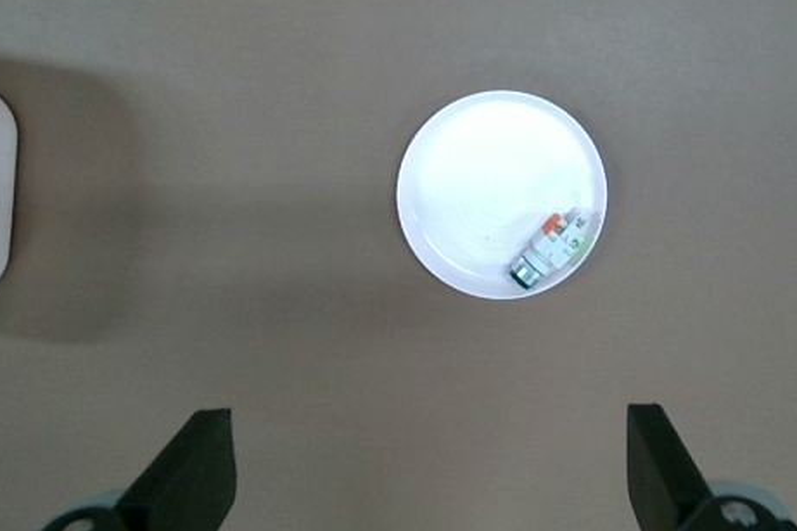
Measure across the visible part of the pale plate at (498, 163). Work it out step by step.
Physical size ≈ 18.5 cm
Edge pixels: (396, 194), (605, 194)
Size in the image = 605 − 396 = 209 px
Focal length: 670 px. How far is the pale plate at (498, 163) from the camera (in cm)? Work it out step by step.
Depth = focal length × physical size / size in the image = 670 × 18.5 / 209 = 59.3 cm
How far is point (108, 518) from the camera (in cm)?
10.7
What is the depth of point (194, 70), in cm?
60.2
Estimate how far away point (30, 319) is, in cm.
62.7
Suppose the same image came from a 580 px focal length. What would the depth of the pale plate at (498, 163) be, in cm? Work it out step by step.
Depth = focal length × physical size / size in the image = 580 × 18.5 / 209 = 51.3 cm
